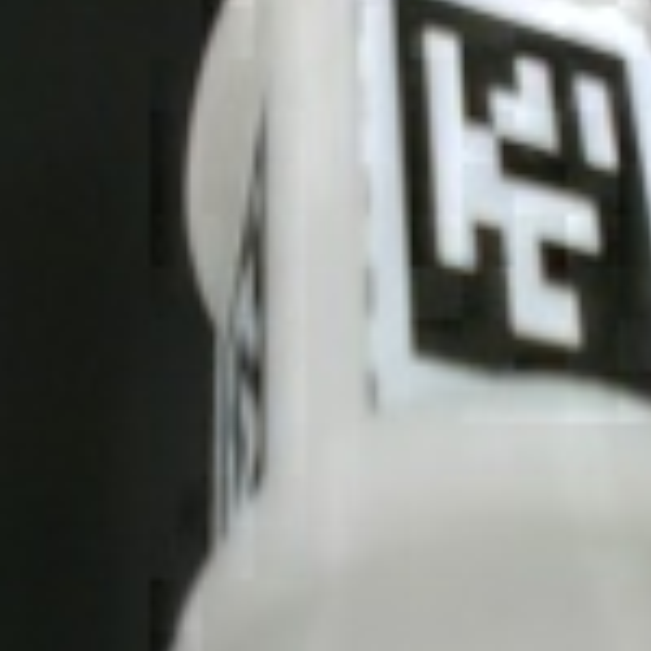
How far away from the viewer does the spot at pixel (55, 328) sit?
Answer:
Its depth is about 19.0 cm.
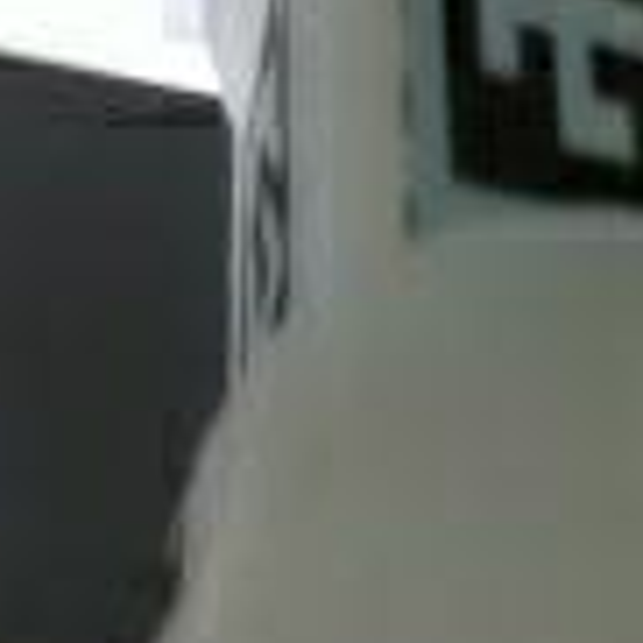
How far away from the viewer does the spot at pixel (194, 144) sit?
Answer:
Its depth is about 22.7 cm.
